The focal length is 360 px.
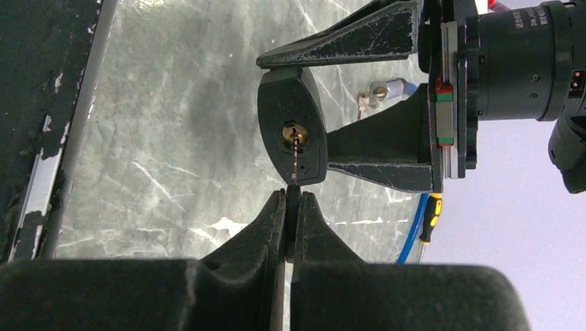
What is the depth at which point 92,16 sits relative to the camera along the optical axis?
18.0 cm

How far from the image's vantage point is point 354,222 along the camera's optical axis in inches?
18.20

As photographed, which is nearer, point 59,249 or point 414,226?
point 59,249

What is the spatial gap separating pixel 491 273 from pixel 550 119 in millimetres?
179

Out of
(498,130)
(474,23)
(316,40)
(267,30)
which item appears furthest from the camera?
(498,130)

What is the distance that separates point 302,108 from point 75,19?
0.118m

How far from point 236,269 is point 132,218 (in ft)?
0.568

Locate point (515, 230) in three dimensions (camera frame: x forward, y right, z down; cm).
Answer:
(66.5, 42.3, 12.4)

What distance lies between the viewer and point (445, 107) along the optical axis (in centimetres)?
16.1

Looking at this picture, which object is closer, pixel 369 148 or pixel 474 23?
pixel 474 23

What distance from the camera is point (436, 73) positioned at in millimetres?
170

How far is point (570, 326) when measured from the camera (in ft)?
1.977

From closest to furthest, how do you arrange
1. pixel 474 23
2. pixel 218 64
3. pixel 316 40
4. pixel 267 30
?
pixel 474 23, pixel 316 40, pixel 218 64, pixel 267 30

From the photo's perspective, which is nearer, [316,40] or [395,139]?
[316,40]

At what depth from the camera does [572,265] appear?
0.609m

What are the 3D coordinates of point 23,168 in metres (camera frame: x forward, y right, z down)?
(0.173, -0.127, 0.001)

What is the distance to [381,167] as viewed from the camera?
19.0cm

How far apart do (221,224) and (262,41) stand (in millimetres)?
144

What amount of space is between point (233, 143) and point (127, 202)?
86 mm

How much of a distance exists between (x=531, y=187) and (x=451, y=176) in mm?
600

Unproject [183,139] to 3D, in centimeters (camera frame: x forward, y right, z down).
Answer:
(23.8, -7.2, -1.7)

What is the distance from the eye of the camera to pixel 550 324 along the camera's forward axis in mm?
619

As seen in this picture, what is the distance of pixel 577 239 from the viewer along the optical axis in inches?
23.97
